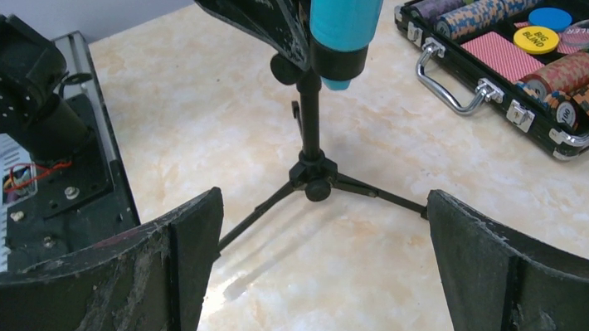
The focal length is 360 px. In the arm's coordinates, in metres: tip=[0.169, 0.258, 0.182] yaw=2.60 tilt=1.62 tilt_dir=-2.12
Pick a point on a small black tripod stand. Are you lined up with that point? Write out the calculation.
Small black tripod stand: pixel (315, 177)
Where the gripper would land if lowered straight down: (351, 327)
Gap right in the picture ≈ -0.025 m
Gap up in the picture ≈ 0.109 m
Picture right, in the arm's axes = (cos(yaw), sin(yaw)) = (cos(2.60), sin(2.60)) = (-0.857, 0.516)
Picture up, in the arm's axes = (-sin(yaw), cos(yaw)) = (-0.516, -0.857)
Move = gap right × picture right + gap up × picture up = -0.025 × (-0.857, 0.516) + 0.109 × (-0.516, -0.857) = (-0.035, -0.106) m
Target = tip + move = (0.169, 0.258) + (-0.035, -0.106) = (0.134, 0.152) m
Distance to move = √((-0.035)² + (-0.106)²) = 0.112 m
Lined up (within 0.02 m)? 0.112 ≥ 0.02, so no
